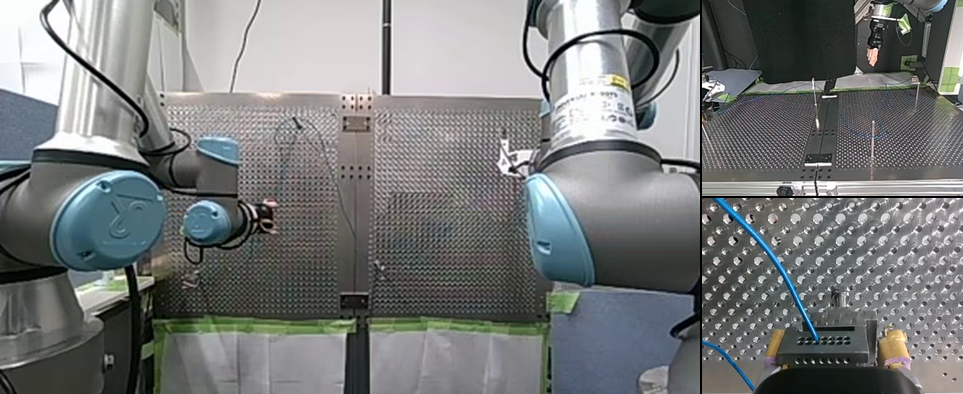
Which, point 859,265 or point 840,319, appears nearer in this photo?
point 840,319

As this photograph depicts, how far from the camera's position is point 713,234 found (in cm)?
23.0

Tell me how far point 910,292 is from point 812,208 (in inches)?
5.05

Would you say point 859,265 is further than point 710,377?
No

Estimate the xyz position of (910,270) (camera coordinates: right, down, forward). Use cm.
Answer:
(7.7, -2.5, 24.4)

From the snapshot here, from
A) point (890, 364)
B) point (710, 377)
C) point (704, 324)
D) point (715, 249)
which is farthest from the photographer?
point (710, 377)

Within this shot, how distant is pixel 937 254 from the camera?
23.5 centimetres

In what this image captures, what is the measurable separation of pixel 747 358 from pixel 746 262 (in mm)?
131

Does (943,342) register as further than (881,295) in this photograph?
Yes

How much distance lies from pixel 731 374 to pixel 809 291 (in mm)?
166

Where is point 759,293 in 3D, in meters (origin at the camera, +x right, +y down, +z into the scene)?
(-0.077, -0.003, 0.261)

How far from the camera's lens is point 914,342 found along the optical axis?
29.1 centimetres

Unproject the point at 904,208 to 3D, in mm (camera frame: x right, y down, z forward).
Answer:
(62, -76, 215)

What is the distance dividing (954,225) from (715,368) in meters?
0.319

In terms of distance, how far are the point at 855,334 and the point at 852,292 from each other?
5.57 inches

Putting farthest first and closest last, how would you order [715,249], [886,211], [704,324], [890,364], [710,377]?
[710,377] → [704,324] → [715,249] → [886,211] → [890,364]

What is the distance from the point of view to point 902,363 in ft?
0.371

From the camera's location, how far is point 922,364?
309 mm

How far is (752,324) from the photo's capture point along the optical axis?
0.925 feet

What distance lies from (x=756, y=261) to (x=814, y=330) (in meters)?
0.146

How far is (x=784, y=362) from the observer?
115mm

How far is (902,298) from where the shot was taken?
10.26 inches

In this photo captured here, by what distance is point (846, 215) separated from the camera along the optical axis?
0.219 m
